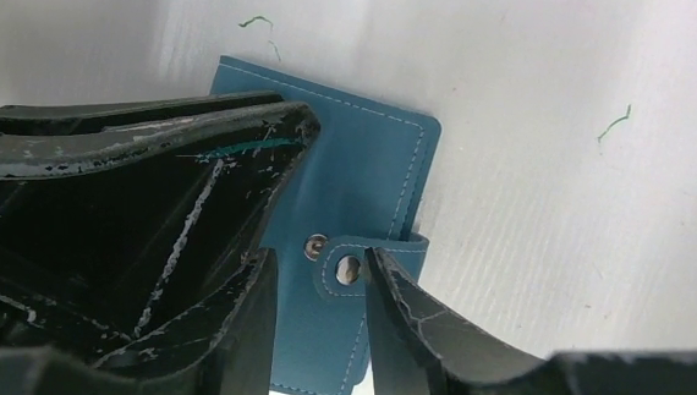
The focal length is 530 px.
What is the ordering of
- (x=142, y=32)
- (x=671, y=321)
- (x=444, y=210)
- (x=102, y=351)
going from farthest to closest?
(x=671, y=321), (x=444, y=210), (x=142, y=32), (x=102, y=351)

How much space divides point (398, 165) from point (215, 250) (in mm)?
71

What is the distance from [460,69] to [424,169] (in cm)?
3.8

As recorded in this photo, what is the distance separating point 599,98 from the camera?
19.7 centimetres

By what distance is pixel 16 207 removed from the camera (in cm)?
9.7

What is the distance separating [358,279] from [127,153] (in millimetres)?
93

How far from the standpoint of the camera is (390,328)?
0.097 meters

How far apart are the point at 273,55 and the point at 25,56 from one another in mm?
83

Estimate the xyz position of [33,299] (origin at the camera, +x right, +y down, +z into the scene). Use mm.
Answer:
(-57, 18, 93)

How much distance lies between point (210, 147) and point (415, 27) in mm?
91

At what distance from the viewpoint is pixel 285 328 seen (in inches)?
7.11

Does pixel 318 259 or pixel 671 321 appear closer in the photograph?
pixel 318 259

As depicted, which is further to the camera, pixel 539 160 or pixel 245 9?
pixel 539 160

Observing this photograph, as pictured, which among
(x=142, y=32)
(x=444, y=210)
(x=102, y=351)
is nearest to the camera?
(x=102, y=351)

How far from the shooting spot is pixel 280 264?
6.99 inches

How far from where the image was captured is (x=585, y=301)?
21.3cm

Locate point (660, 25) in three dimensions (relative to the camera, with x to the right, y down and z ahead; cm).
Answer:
(11.2, -6.2, 19.4)

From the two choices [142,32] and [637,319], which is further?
[637,319]

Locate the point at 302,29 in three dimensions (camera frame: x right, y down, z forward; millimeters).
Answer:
(-16, -57, 179)

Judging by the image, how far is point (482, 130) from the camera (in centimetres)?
19.4

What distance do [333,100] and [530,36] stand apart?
76 millimetres

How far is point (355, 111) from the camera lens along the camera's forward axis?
0.571 feet

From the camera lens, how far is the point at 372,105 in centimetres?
17.5
